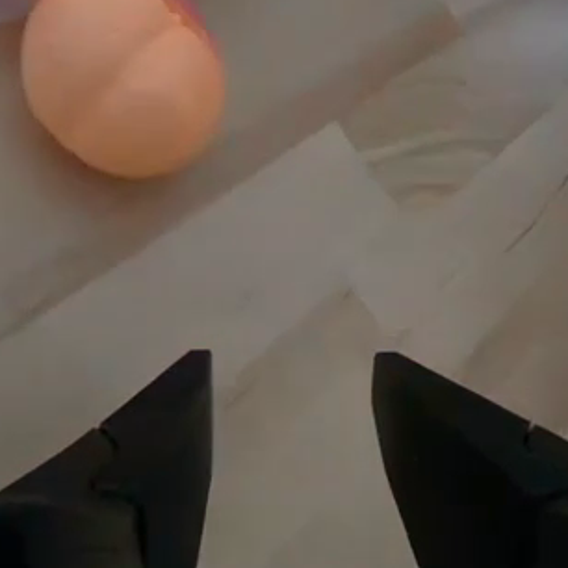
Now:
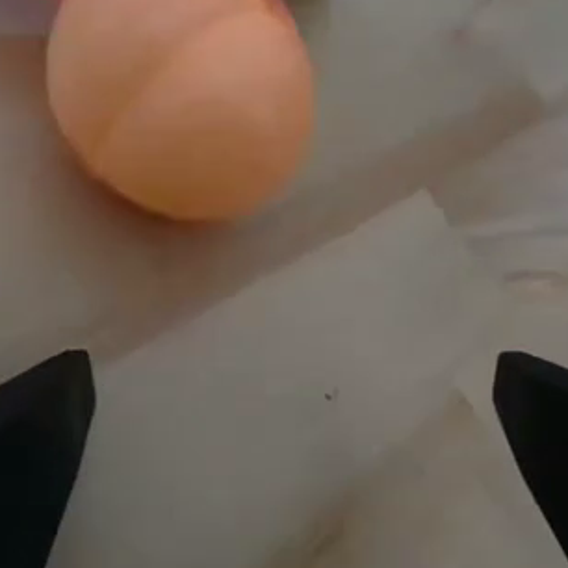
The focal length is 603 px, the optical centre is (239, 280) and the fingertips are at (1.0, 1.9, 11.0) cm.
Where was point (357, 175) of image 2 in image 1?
[277, 115]
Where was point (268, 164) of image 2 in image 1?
[190, 139]
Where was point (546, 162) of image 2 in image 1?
[451, 82]
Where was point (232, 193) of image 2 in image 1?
[166, 160]
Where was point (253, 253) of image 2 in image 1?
[190, 191]
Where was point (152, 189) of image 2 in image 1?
[111, 161]
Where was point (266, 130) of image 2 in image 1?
[190, 112]
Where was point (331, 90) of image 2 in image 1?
[259, 37]
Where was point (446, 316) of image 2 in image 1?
[344, 228]
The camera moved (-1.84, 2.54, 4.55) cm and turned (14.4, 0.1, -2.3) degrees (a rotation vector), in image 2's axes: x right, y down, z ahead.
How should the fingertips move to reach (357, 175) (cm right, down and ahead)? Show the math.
Match in image 1: (277, 115)
Lens distortion: small
Corrected for the turn = (277, 115) rotated by (-14.4, -0.1, 2.3) degrees = (278, 272)
Parallax in y = 272 - 175 = 97 px
Pixels from centre = 272 - 280 = -8 px
Depth = (focal length * move down - pixels from centre * move ahead) / parallax = (603 * 2.54 - (-8) * 4.55) / 97 = (1531.62 - (-36.4)) / 97 = 1568.02 / 97 = 16.2 cm
Right of the camera = (x - centre x) * depth / focal length = (357 - 239) * 16.2 / 603 = 3.2 cm
Down from the camera = (y - centre y) * depth / focal length = (175 - 280) * 16.2 / 603 = -2.8 cm
From the fingertips = (right, down, depth) - fingertips = (3.2, -2.8, 16.2) - (1.0, 1.9, 11.0) = (2.2, -4.7, 5.2) cm
If I closed now, would that point be between the fingertips? no
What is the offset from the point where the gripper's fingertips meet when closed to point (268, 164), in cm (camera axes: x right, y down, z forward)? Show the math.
Match in image 1: (190, 139)
Lens distortion: small
Corrected for the turn = (190, 139) rotated by (-14.4, -0.1, 2.3) degrees = (193, 291)
Parallax in y = 291 - 164 = 127 px
Pixels from centre = 291 - 280 = 11 px
Depth = (focal length * move down - pixels from centre * move ahead) / parallax = (603 * 2.54 - 11 * 4.55) / 127 = (1531.62 - 50.05) / 127 = 1481.57 / 127 = 11.7 cm
Right of the camera = (x - centre x) * depth / focal length = (268 - 239) * 11.7 / 603 = 0.6 cm
Down from the camera = (y - centre y) * depth / focal length = (164 - 280) * 11.7 / 603 = -2.3 cm
From the fingertips = (right, down, depth) - fingertips = (0.6, -2.3, 11.7) - (1.0, 1.9, 11.0) = (-0.4, -4.2, 0.7) cm
If I closed now, would that point be between the fingertips? no
